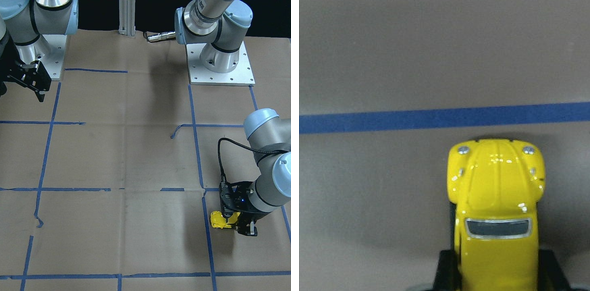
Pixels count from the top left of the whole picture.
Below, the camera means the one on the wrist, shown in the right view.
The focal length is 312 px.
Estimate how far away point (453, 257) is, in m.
0.147
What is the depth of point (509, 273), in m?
0.141
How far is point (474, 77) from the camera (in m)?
0.166
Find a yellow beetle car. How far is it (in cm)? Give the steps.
Pixel: (493, 212)
Edge pixels: (454, 226), (537, 226)
Apparent size = 537 - 454 = 83 px
Physical size ~ 3.9 cm
Distance from the camera = focal length * physical size / apparent size = 312 * 3.9 / 83 = 14.7 cm
